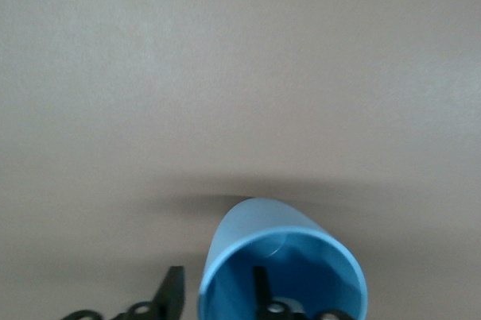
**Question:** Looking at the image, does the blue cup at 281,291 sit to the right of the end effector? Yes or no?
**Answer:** yes

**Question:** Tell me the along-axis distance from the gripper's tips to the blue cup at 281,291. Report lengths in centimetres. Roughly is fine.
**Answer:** around 4 centimetres

